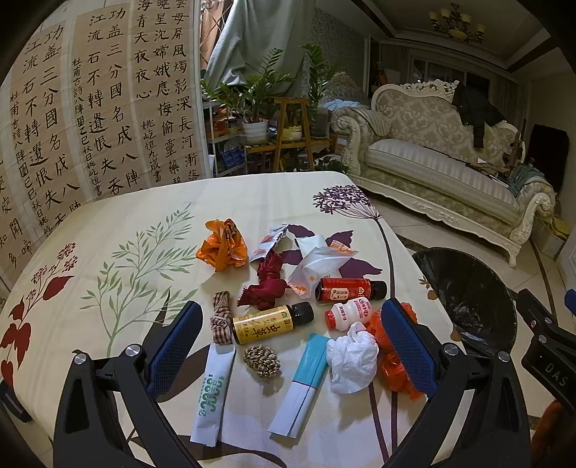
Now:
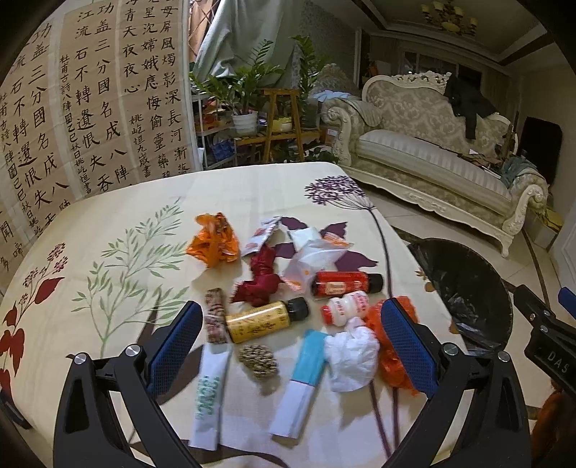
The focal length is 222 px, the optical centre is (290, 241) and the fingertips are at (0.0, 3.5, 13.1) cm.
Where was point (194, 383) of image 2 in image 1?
[200, 381]
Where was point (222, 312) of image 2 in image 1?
[228, 314]
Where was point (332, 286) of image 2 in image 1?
[336, 291]
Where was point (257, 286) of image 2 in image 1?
[264, 290]
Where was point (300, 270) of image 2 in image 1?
[305, 275]
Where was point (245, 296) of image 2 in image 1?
[251, 300]
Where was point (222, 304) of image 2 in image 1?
[229, 306]
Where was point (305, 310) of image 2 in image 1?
[309, 315]
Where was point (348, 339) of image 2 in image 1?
[349, 343]
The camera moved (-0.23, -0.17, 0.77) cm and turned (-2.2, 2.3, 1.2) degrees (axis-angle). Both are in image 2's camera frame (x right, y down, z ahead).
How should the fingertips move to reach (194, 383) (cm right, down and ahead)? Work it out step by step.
Match in image 1: (200, 381)
Lens distortion: large, but it mostly cancels out here
Without the rotation = (200, 381) rotated by (2.2, -2.3, -1.2) degrees = (195, 373)
Shift in y = 373 - 383 = -10 px
Pixels from centre = 373 - 241 = 132 px
Depth = (focal length * move down - pixels from centre * move ahead) / shift = (222 * (-0.17) - 132 * 0.77) / (-10) = (-37.74 - 101.64) / (-10) = -139.38 / (-10) = 13.9 cm
Right of the camera: about -7.7 cm
Down from the camera: about 11.4 cm
Offset = (right, down, depth) - fingertips = (-7.7, 11.4, 13.9) - (0.0, 3.5, 13.1) = (-7.7, 7.9, 0.8) cm
Between the fingers? no
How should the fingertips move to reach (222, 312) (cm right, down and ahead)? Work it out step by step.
Match in image 1: (228, 314)
Lens distortion: small
Without the rotation = (228, 314) rotated by (2.2, -2.3, -1.2) degrees = (221, 307)
Shift in y = 307 - 312 = -5 px, too small to triangulate
Depth by eye: about 18.2 cm
Right of the camera: about -6.1 cm
Down from the camera: about 6.2 cm
Offset = (right, down, depth) - fingertips = (-6.1, 6.2, 18.2) - (0.0, 3.5, 13.1) = (-6.1, 2.7, 5.1) cm
Between the fingers? no
